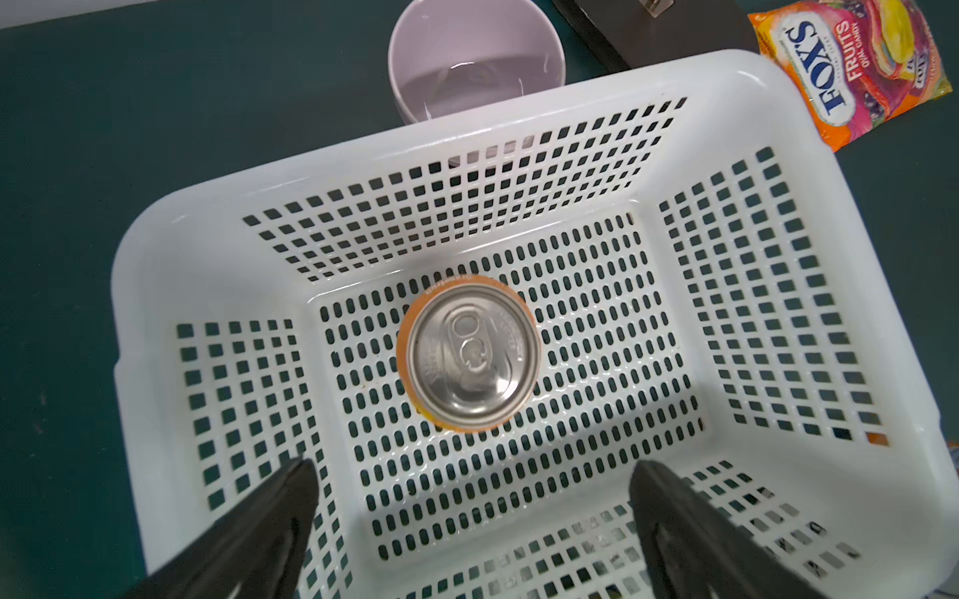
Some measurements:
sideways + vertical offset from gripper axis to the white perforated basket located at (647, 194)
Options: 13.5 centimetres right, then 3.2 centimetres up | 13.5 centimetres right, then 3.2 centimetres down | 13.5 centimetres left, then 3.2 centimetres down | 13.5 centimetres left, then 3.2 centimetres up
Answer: 13.5 centimetres right, then 3.2 centimetres up
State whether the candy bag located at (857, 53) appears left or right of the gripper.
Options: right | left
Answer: right
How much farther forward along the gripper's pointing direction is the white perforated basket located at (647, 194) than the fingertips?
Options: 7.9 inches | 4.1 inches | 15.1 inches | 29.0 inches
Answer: 7.9 inches
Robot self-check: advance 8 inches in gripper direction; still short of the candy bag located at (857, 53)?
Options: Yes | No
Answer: Yes
